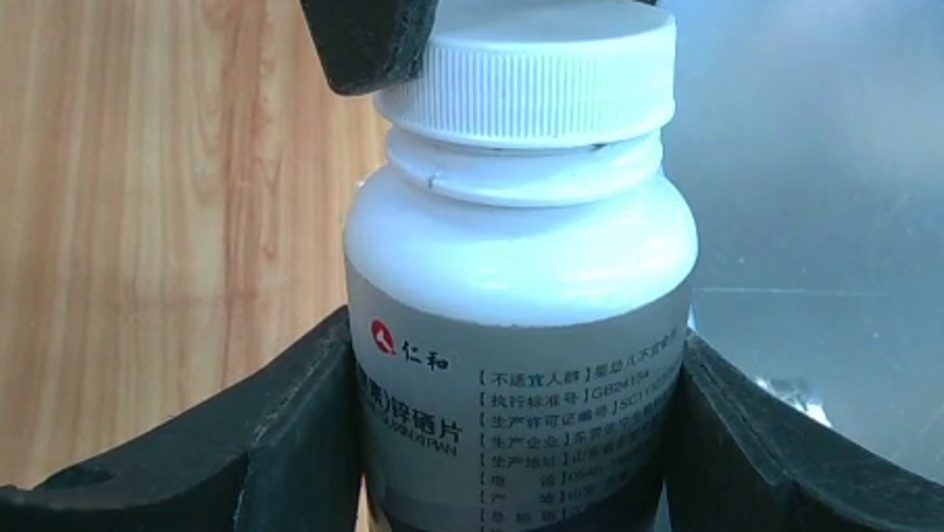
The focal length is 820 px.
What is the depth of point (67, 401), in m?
0.240
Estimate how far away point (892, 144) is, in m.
0.492
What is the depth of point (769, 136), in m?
0.442
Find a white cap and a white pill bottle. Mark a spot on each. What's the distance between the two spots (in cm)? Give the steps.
White cap: at (534, 67), depth ≈ 8.9 cm
White pill bottle: at (524, 243), depth ≈ 9.6 cm
Offset in the image plane ≈ 1.9 cm
Depth offset = 9.6 - 8.9 = 0.7 cm
Straight-line distance = √(offset in the image plane² + depth offset²) = √(1.9² + 0.7²) = 2.0 cm
